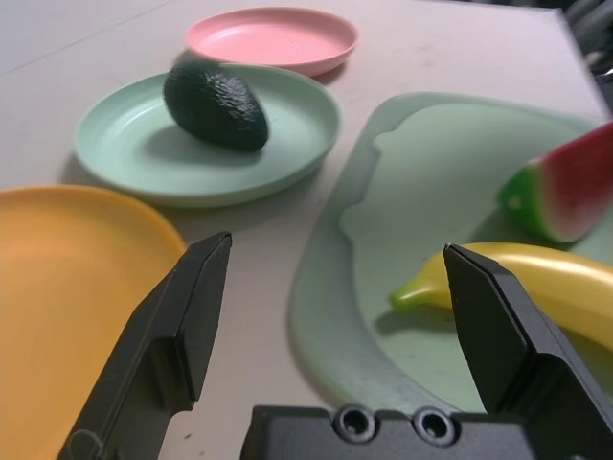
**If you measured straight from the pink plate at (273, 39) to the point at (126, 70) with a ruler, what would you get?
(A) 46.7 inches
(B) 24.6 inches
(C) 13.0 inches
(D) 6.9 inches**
(D) 6.9 inches

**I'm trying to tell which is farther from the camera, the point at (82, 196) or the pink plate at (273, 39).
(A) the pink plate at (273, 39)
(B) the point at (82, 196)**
(A) the pink plate at (273, 39)

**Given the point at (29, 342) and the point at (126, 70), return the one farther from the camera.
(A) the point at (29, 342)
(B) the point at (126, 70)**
(B) the point at (126, 70)

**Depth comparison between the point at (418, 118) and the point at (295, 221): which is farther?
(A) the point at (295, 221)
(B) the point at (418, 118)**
(B) the point at (418, 118)

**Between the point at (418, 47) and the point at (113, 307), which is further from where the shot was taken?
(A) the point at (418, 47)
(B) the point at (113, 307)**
(A) the point at (418, 47)

